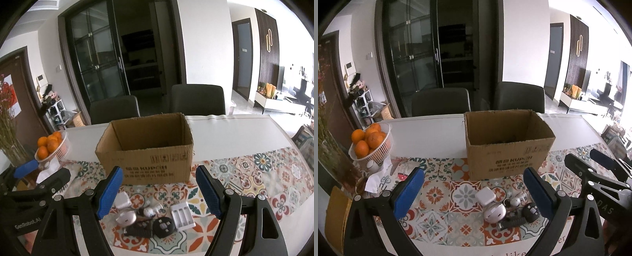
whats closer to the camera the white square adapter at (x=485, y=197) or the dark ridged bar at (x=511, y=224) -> The dark ridged bar
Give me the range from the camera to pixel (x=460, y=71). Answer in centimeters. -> Approx. 246.1 cm
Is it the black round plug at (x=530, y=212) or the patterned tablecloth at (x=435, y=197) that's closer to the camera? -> The black round plug
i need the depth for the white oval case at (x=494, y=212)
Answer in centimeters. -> Approx. 25.0 cm
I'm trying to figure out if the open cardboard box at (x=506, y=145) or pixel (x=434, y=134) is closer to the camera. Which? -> The open cardboard box at (x=506, y=145)
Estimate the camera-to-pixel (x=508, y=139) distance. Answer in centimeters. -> Approx. 44.1 cm
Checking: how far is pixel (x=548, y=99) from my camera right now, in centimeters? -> Approx. 260.8 cm
